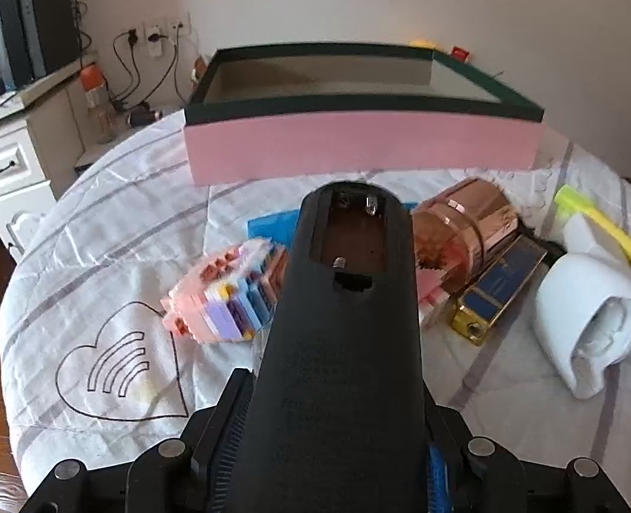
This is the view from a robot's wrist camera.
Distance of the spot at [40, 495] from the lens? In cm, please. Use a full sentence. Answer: The camera sees the spot at [40, 495] at a depth of 5.0 centimeters.
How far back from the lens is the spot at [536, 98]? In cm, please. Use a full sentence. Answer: From the viewpoint of this photo, the spot at [536, 98] is 137.8 centimeters away.
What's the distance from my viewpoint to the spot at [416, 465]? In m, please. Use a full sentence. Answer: From where the picture was taken, the spot at [416, 465] is about 0.071 meters away.
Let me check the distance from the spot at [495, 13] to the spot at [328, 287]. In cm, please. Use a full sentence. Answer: The distance from the spot at [495, 13] to the spot at [328, 287] is 158.8 centimeters.
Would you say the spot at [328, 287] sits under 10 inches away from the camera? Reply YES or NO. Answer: YES
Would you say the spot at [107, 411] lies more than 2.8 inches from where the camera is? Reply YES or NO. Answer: YES
